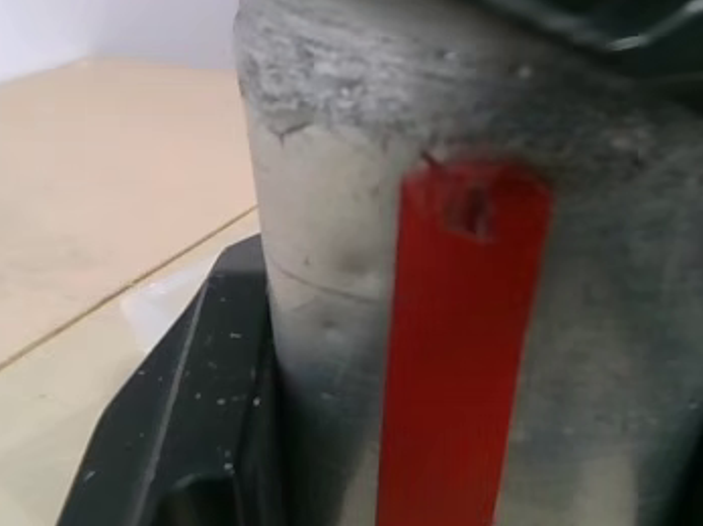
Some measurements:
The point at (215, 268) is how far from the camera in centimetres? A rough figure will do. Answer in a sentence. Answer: Relative to the camera, the point at (215, 268) sits at a depth of 8 cm.
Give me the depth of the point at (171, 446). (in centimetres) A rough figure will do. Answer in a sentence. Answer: Seen from the camera, the point at (171, 446) lies at a depth of 6 cm.
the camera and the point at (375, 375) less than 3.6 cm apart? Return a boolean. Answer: False
